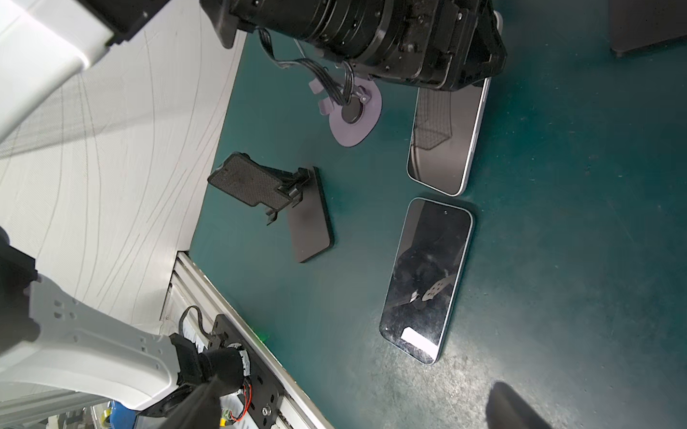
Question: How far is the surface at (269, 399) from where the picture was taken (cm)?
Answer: About 45.6 cm.

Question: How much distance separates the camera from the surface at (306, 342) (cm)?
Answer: About 43.1 cm from the camera.

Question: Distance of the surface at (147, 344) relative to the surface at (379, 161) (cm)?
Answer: roughly 32.0 cm

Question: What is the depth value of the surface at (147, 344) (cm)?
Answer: Around 35.6 cm.

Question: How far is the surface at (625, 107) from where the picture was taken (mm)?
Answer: Approximately 238 mm.

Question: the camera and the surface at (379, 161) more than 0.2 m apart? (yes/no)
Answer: yes

